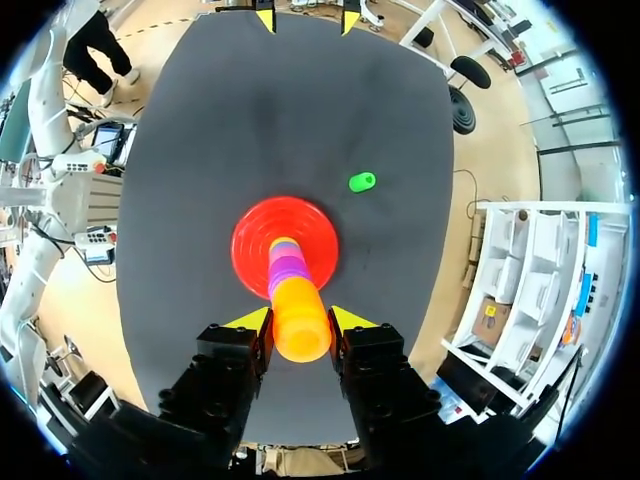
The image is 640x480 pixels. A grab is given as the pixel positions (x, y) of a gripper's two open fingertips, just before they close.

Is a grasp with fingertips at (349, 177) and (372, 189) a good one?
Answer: Yes

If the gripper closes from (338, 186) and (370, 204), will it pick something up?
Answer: No

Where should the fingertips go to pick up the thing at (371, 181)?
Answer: [[355, 169], [366, 195]]

